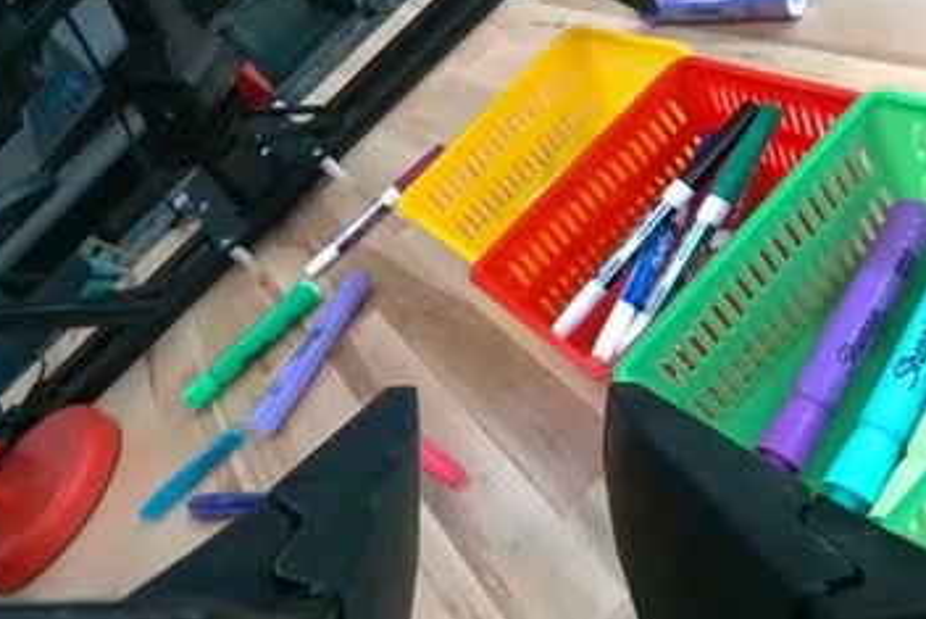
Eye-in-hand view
Query: Looking at the image, how far left or right of the fingertips is the purple marker at pixel (309, 359)?
Result: 3.6 in left
Query: How far to the side of the end effector does the red basket at pixel (537, 267) lie?
Result: 1.5 in right
Query: Would a 6 in advance of the TCP along its approach vector fall short of the red basket at pixel (537, 267)?
Result: Yep
Query: Is the purple marker at pixel (309, 359) still farther away than 7 in along the line the tool tip is pointing?
Result: Yep
